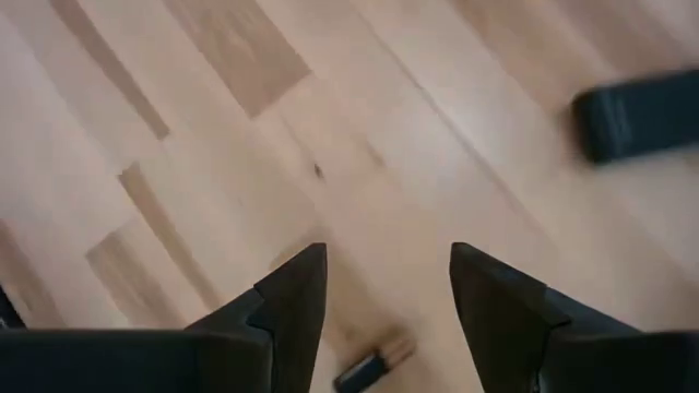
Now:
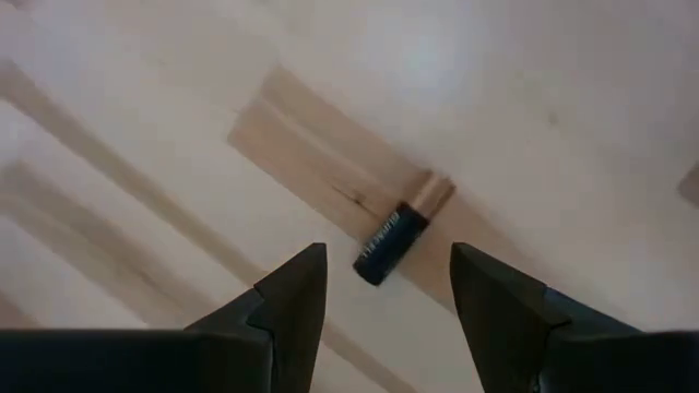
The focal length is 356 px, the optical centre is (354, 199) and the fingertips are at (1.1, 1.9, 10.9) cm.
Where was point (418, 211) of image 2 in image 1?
[387, 357]
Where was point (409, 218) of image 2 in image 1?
[378, 363]
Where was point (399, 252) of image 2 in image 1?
[365, 385]
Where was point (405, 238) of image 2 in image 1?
[372, 376]
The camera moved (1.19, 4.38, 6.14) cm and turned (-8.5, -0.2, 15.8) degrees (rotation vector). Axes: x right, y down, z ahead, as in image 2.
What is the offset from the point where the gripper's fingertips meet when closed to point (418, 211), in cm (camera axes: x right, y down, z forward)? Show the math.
Same point in image 1: (387, 357)
Lens distortion: small
With the camera's turn undone = (387, 357) rotated by (8.5, 0.2, -15.8) degrees = (419, 284)
Shift in y = 284 - 211 = 73 px
Pixels from centre = 284 - 199 = 85 px
Depth = (focal length × move down - pixels from centre × move ahead) / shift = (356 × 4.38 - 85 × 6.14) / 73 = (1559.28 - 521.9) / 73 = 1037.38 / 73 = 14.2 cm
Right of the camera = (x - centre x) × depth / focal length = (418 - 354) × 14.2 / 356 = 2.6 cm
Down from the camera = (y - centre y) × depth / focal length = (211 - 199) × 14.2 / 356 = 0.5 cm
From the fingertips = (right, down, depth) - fingertips = (2.6, 0.5, 14.2) - (1.1, 1.9, 10.9) = (1.5, -1.4, 3.3) cm
Between the fingers? no
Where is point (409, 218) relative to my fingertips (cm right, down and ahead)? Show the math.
Same point in image 1: (378, 363)
Lens distortion: small
With the camera's turn undone = (378, 363) rotated by (8.5, 0.2, -15.8) degrees = (412, 291)
Shift in y = 291 - 218 = 73 px
Pixels from centre = 291 - 199 = 92 px
Depth = (focal length × move down - pixels from centre × move ahead) / shift = (356 × 4.38 - 92 × 6.14) / 73 = (1559.28 - 564.88) / 73 = 994.4 / 73 = 13.6 cm
Right of the camera = (x - centre x) × depth / focal length = (409 - 354) × 13.6 / 356 = 2.1 cm
Down from the camera = (y - centre y) × depth / focal length = (218 - 199) × 13.6 / 356 = 0.7 cm
From the fingertips = (right, down, depth) - fingertips = (2.1, 0.7, 13.6) - (1.1, 1.9, 10.9) = (1.0, -1.2, 2.7) cm
Between the fingers? no
